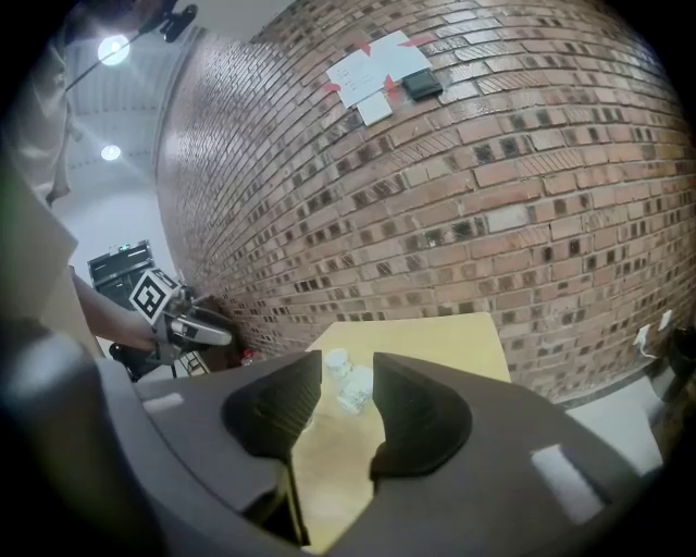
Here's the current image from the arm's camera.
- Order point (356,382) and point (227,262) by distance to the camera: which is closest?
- Point (356,382).
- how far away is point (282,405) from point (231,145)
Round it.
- 48 inches.
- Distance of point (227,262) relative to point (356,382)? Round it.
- 51 inches.
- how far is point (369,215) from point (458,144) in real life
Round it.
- 13 inches.
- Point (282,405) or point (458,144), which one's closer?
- Point (282,405).
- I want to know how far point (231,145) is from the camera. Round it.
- 28 inches.
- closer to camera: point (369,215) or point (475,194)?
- Point (475,194).
